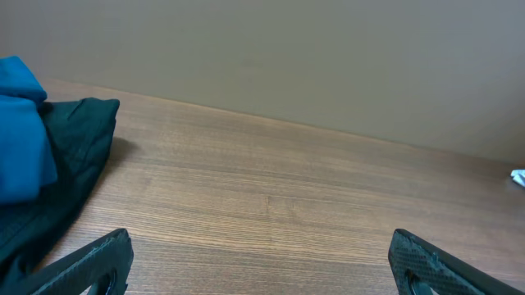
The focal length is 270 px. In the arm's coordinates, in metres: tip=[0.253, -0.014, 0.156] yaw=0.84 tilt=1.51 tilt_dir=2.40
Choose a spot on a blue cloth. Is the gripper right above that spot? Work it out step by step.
Blue cloth: pixel (28, 169)
Going straight down, the gripper lands: below the image
Offset right in the image ≈ -0.189 m
Offset up in the image ≈ 0.127 m
Image right, in the arm's axes = (cos(yaw), sin(yaw)) = (cos(0.84), sin(0.84)) = (0.667, 0.745)
Image up, in the arm's axes = (-sin(yaw), cos(yaw)) = (-0.745, 0.667)
Move = offset right × image right + offset up × image up = -0.189 × (0.667, 0.745) + 0.127 × (-0.745, 0.667) = (-0.221, -0.056) m
Goal = tip + move = (0.253, -0.014) + (-0.221, -0.056) = (0.032, -0.070) m
Length of the move = √((-0.221)² + (-0.056)²) = 0.228 m
Lined up (within 0.02 m)? 0.228 ≥ 0.02, so no
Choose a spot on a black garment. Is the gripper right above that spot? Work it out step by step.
Black garment: pixel (79, 121)
Going straight down, the gripper lands: below the image
Offset right in the image ≈ -0.213 m
Offset up in the image ≈ 0.243 m
Image right, in the arm's axes = (cos(yaw), sin(yaw)) = (cos(0.84), sin(0.84)) = (0.667, 0.745)
Image up, in the arm's axes = (-sin(yaw), cos(yaw)) = (-0.745, 0.667)
Move = offset right × image right + offset up × image up = -0.213 × (0.667, 0.745) + 0.243 × (-0.745, 0.667) = (-0.323, 0.003) m
Goal = tip + move = (0.253, -0.014) + (-0.323, 0.003) = (-0.070, -0.011) m
Length of the move = √((-0.323)² + 0.003²) = 0.323 m
Lined up (within 0.02 m)? 0.323 ≥ 0.02, so no
